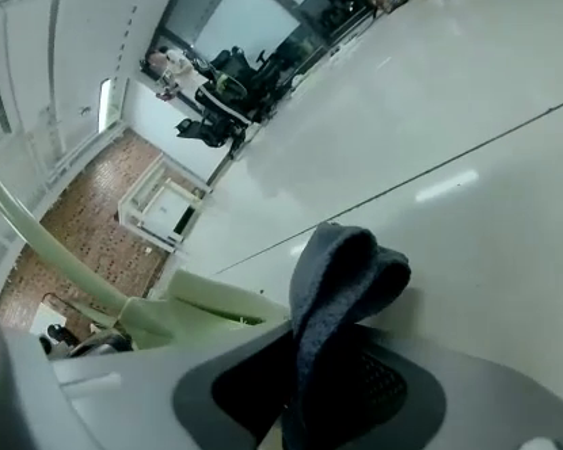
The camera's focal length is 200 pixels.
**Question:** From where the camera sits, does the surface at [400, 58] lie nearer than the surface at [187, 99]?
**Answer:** yes

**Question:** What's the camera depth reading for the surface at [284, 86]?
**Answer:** 2.88 m

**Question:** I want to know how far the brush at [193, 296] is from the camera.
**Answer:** 0.14 m

